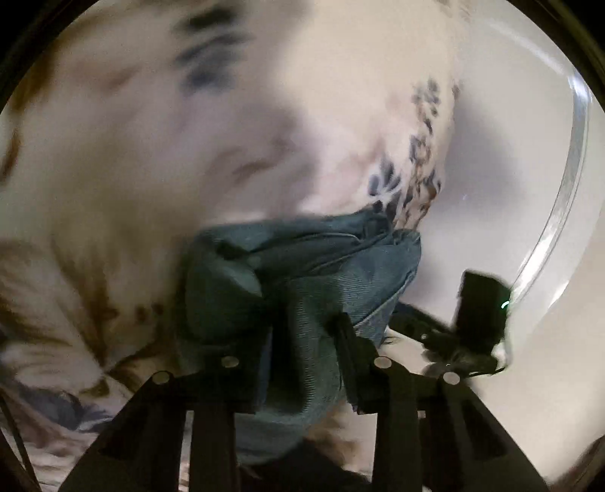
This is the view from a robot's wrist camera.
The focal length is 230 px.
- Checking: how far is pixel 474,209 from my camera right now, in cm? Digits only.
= 37.3
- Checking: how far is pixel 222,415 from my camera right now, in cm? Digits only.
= 5.6
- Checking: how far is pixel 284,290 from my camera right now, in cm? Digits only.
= 10.5
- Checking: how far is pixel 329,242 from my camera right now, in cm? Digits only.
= 12.6
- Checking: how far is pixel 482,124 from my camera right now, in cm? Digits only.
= 28.7
